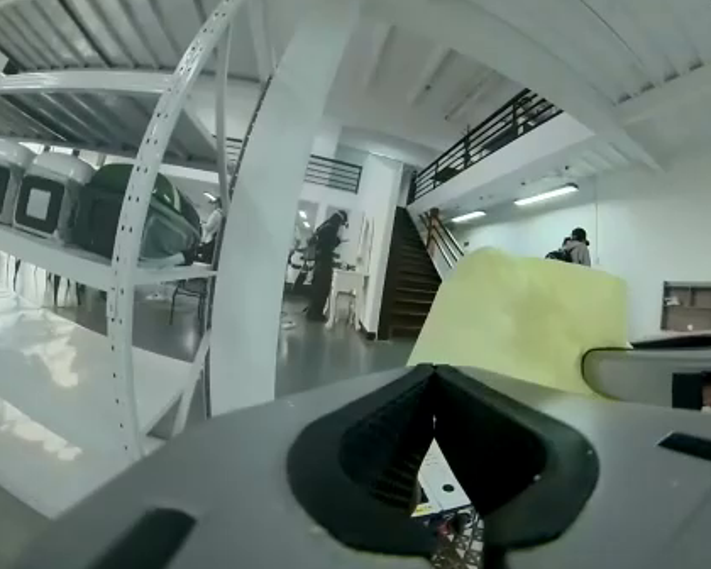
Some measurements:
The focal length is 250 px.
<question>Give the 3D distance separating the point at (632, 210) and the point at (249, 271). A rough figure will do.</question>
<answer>12 ft</answer>
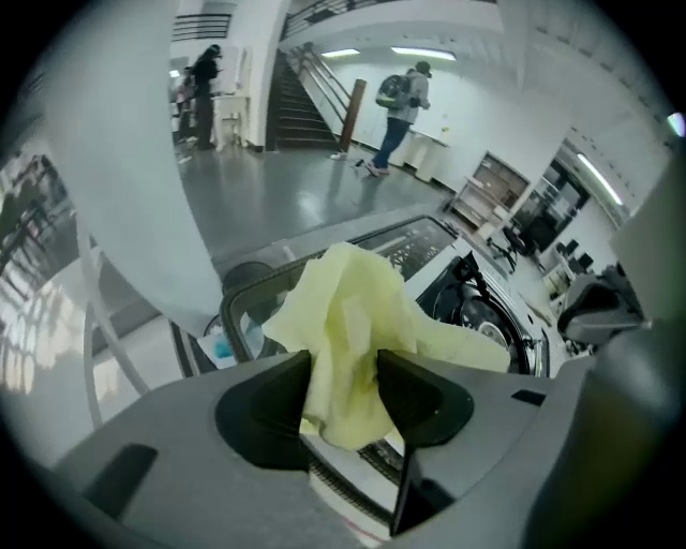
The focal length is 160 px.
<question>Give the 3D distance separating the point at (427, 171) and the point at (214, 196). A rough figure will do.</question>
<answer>10 ft</answer>
